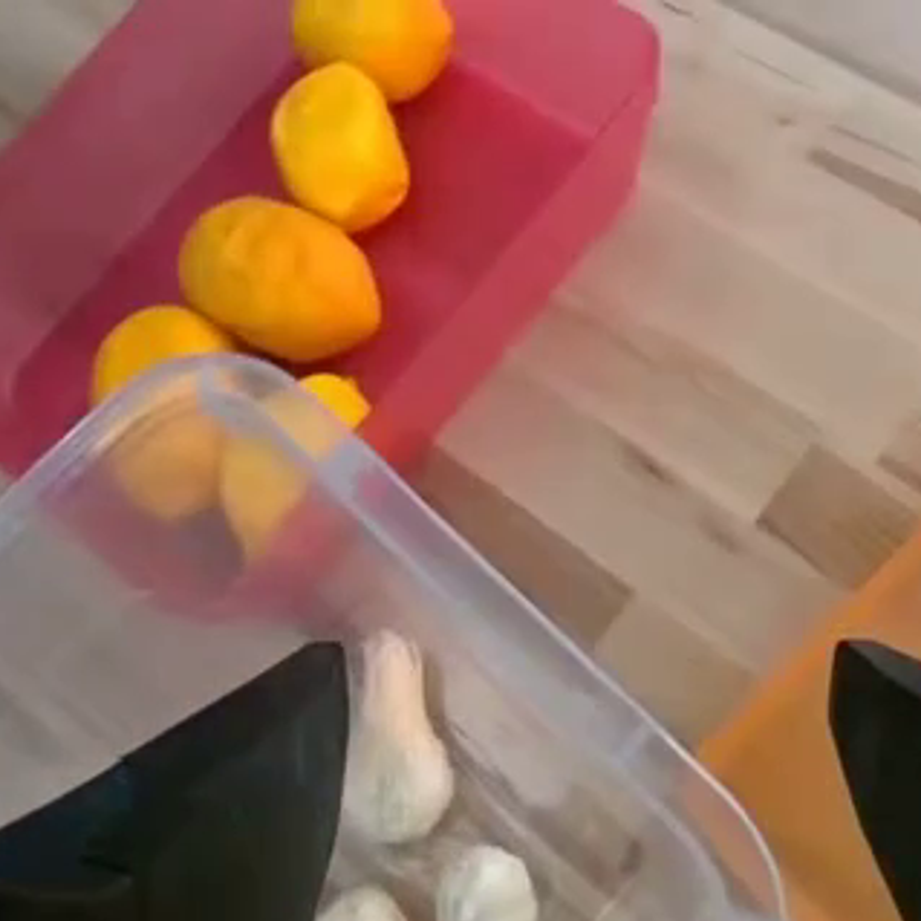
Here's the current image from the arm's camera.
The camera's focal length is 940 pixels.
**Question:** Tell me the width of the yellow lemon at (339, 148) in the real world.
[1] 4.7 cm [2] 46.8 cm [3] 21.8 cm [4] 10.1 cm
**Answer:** [1] 4.7 cm

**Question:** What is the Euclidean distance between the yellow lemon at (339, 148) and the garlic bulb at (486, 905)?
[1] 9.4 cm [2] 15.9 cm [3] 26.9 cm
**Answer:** [3] 26.9 cm

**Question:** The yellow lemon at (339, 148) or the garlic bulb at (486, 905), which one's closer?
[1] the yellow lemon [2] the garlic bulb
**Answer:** [2] the garlic bulb

